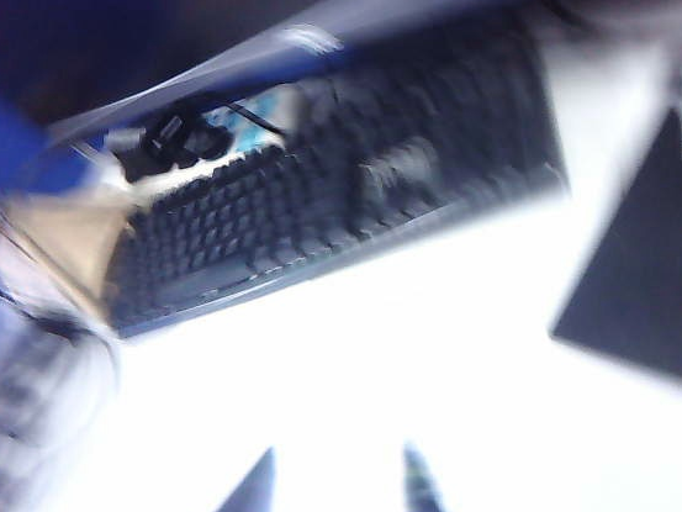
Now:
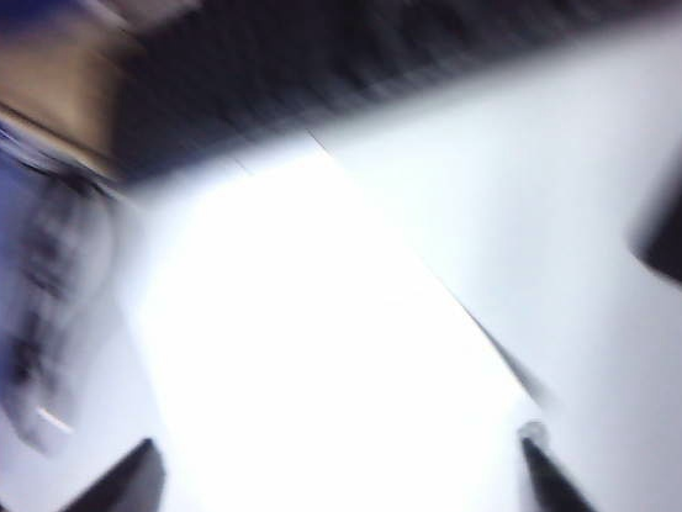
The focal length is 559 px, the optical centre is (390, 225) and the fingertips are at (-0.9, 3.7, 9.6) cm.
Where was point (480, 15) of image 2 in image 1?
[443, 192]
